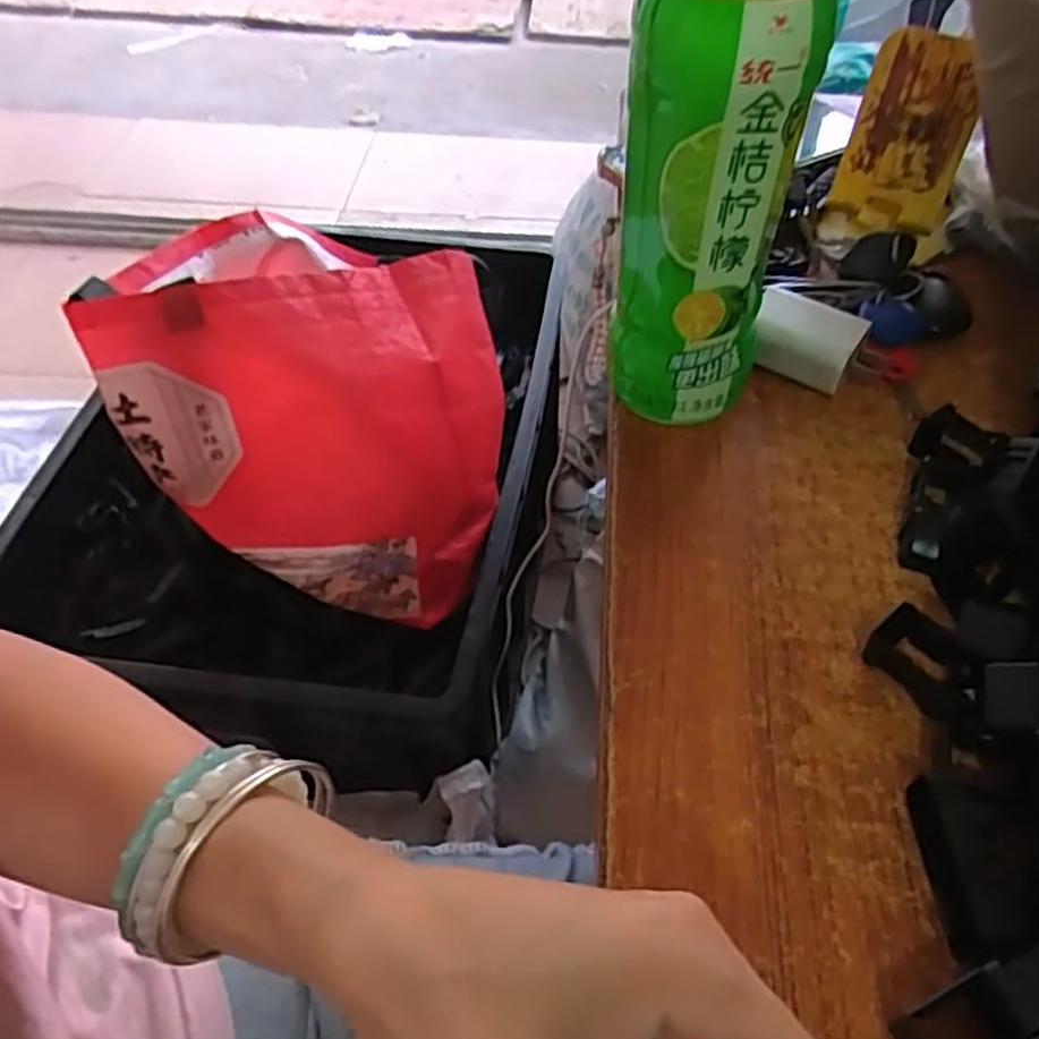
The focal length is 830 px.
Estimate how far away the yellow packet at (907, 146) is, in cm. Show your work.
Edge pixels: (926, 28), (850, 242)
Physical span ≈ 11.8 cm
Span in the image = sqrt((926 - 850)^2 + (242 - 28)^2) = 227 px
Depth = focal length * physical span / span in the image = 830 * 11.8 / 227 = 43.1 cm
